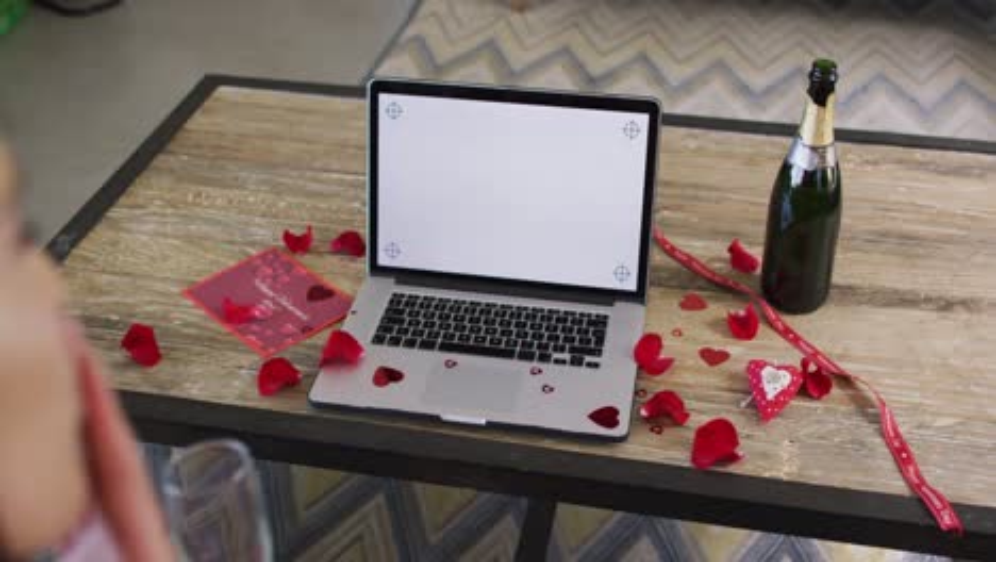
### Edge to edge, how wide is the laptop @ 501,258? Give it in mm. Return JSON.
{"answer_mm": 338}

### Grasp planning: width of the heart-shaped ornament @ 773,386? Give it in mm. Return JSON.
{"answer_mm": 62}

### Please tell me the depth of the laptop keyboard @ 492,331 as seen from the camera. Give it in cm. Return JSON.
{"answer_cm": 195.1}

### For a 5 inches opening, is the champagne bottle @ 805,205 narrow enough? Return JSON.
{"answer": true}

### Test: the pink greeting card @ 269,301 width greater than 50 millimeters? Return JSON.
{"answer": true}

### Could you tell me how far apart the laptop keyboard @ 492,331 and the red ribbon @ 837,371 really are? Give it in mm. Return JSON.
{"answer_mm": 404}

